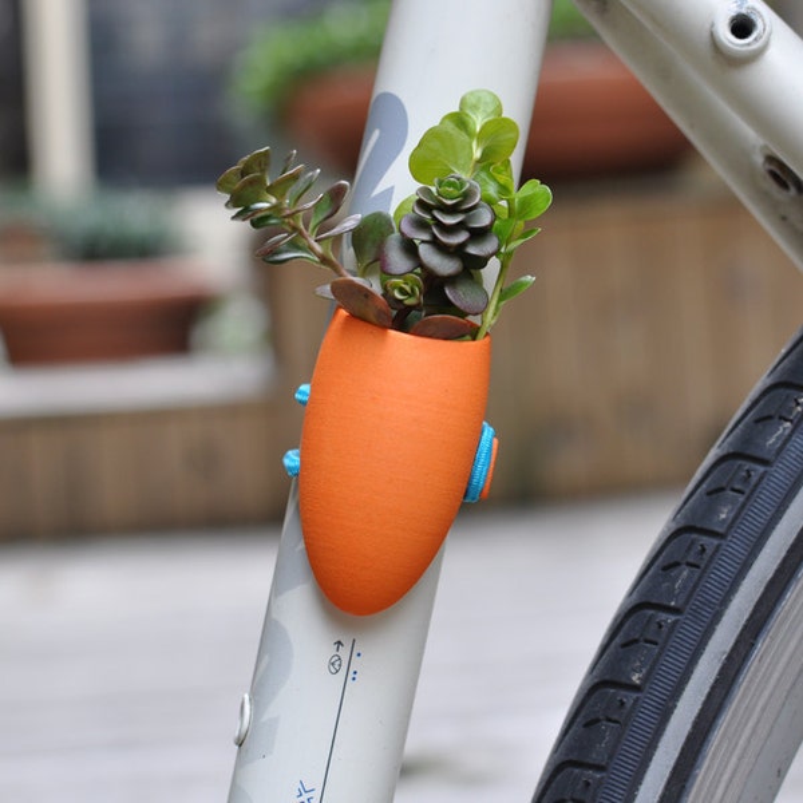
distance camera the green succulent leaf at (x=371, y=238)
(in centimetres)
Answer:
56.9 centimetres
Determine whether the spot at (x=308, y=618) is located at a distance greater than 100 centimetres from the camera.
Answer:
no
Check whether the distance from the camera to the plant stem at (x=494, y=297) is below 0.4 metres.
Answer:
no
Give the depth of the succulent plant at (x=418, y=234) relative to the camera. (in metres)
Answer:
0.559 metres
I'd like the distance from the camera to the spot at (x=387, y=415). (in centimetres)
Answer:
56.8 centimetres
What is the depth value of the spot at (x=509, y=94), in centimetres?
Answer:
59.5 centimetres
